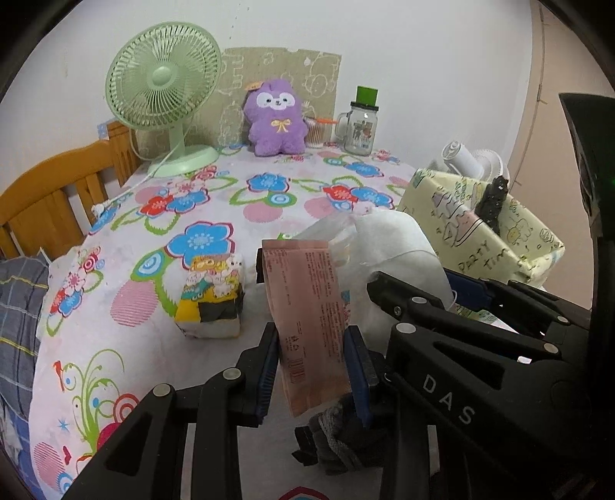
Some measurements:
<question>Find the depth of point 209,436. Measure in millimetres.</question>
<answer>48 millimeters</answer>
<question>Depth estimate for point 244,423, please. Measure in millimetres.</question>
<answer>64 millimeters</answer>
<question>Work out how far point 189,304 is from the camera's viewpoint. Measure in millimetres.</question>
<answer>163 millimeters</answer>
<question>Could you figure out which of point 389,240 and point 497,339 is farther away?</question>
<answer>point 389,240</answer>
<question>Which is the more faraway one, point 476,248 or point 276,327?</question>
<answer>point 476,248</answer>
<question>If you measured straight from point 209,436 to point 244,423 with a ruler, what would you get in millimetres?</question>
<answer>18 millimeters</answer>
